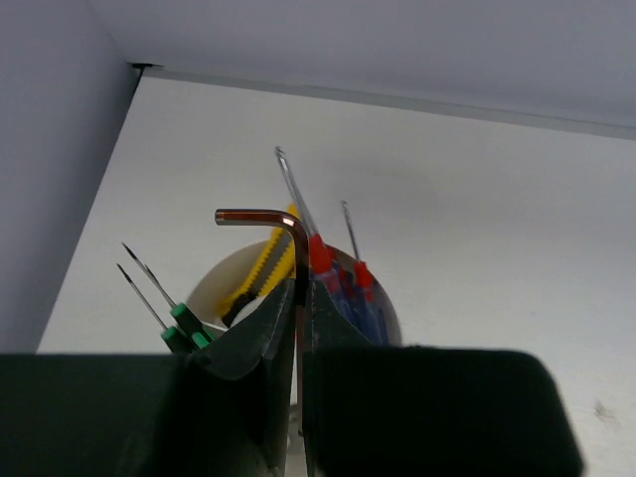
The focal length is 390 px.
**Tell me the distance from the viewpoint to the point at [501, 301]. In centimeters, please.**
33.2

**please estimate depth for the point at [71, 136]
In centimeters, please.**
39.6

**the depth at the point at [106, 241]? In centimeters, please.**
37.2

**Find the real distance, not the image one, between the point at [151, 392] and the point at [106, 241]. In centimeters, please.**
38.2

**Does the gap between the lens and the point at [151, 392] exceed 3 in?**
No

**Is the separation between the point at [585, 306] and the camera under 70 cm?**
Yes

